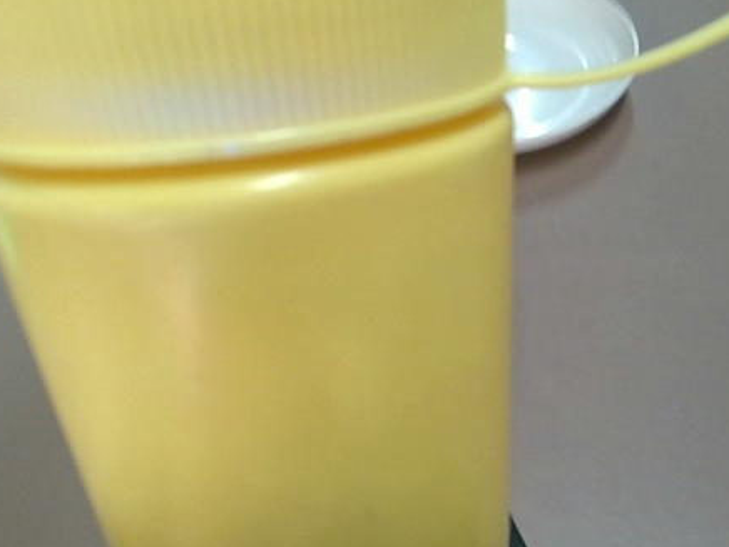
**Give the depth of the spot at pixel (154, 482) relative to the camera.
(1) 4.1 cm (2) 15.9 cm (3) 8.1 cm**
(3) 8.1 cm

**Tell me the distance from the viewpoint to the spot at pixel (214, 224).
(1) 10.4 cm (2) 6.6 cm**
(2) 6.6 cm

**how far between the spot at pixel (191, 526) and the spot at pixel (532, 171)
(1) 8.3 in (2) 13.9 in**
(2) 13.9 in

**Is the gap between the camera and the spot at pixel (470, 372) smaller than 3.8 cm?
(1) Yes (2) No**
(2) No

